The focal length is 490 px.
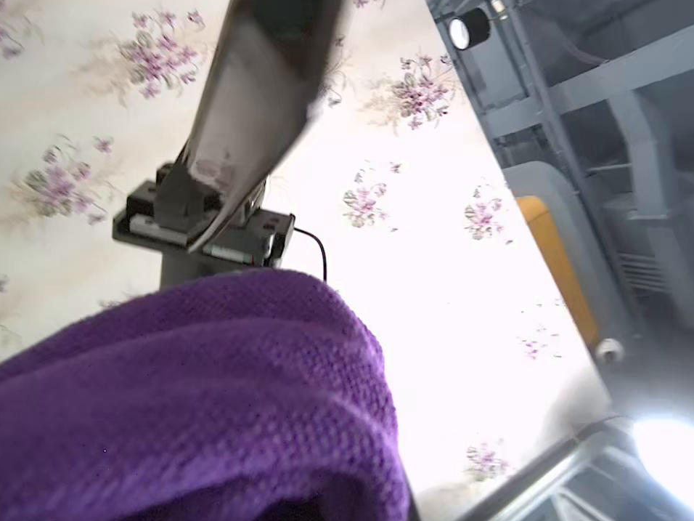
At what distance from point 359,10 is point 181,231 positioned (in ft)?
2.075

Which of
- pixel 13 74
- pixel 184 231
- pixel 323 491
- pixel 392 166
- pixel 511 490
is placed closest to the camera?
pixel 323 491

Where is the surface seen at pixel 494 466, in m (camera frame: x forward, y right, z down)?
(0.874, 0.253, 0.322)

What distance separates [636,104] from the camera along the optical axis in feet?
7.248

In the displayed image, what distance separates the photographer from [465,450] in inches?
33.87

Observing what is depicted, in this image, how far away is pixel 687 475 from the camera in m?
0.689

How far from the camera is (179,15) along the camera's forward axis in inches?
27.69

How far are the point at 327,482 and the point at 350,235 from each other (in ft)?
2.376

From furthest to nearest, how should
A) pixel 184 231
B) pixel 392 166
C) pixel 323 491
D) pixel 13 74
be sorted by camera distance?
pixel 392 166
pixel 13 74
pixel 184 231
pixel 323 491

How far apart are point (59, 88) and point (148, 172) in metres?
0.158

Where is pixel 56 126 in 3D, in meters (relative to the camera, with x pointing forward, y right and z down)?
(0.671, -0.400, -0.176)

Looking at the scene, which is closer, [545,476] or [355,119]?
[355,119]

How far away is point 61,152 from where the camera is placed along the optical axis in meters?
0.675

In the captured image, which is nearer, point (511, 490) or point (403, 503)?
point (403, 503)

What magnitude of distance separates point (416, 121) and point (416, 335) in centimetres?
33.9

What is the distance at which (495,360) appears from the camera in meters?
0.872

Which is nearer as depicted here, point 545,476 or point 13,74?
point 13,74

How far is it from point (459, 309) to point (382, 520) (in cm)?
80.4

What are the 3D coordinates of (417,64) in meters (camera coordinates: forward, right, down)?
(0.816, 0.124, -0.323)

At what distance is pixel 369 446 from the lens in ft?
0.242

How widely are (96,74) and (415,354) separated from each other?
0.630m

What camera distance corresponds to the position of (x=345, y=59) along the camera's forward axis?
2.556ft

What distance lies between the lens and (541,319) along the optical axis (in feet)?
2.938
